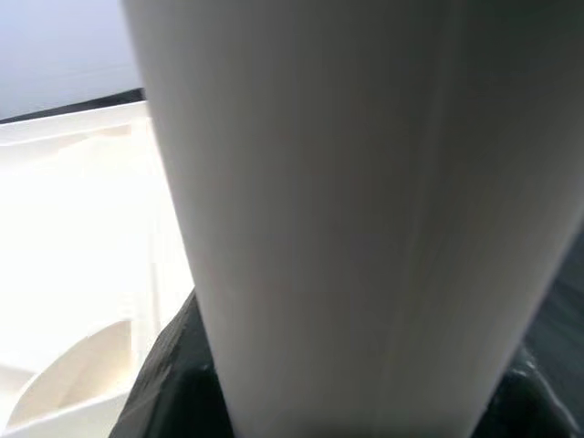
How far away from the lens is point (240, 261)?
4.8 cm

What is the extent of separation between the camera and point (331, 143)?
37 mm

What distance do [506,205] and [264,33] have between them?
0.110ft

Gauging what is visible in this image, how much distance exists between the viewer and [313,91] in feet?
0.115

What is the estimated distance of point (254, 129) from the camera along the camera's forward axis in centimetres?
3.8

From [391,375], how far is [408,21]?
0.046 m

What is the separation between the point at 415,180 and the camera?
1.49 inches

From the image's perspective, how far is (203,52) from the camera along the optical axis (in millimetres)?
38

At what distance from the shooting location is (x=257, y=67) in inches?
1.41

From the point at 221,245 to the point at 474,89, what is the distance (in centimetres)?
3.4

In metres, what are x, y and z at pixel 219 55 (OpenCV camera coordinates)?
(-0.007, -0.016, 0.037)

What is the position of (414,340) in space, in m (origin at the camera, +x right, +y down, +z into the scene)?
(0.016, 0.017, 0.049)

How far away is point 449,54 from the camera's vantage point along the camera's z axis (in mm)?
33

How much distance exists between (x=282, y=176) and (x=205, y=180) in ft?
0.035

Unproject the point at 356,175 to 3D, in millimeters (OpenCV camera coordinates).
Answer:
(6, -4, 38)

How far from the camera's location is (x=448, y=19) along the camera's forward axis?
0.032 m
